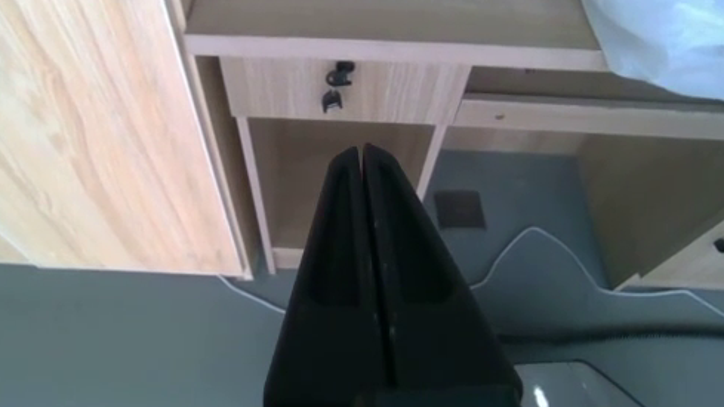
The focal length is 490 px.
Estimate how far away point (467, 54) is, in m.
0.519
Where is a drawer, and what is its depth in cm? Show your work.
Pixel: (396, 92)
Edge pixels: (227, 86), (461, 95)
Span in pixels = sqrt((461 - 227)**2 + (95 - 86)**2) = 234 px
Actual span ~ 28.7 cm
Distance from the camera = focal length * actual span / span in pixels = 490 * 28.7 / 234 = 60.1 cm
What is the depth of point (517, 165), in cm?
130.2
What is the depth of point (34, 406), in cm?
98.1
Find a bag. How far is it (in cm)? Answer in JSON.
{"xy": [686, 12], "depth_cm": 43.8}
